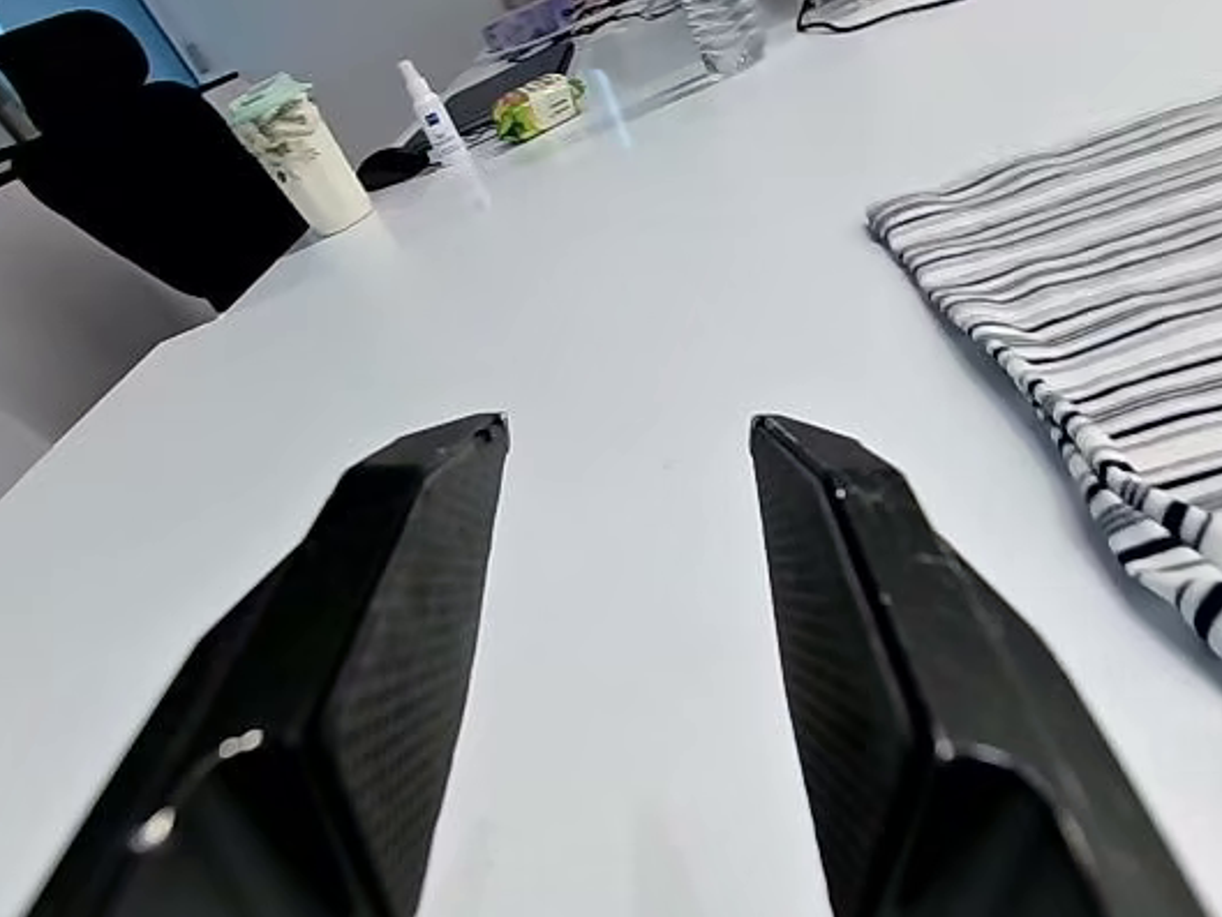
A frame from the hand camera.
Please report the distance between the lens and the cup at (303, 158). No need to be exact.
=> 30 inches
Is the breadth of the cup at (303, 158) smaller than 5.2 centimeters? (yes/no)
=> no
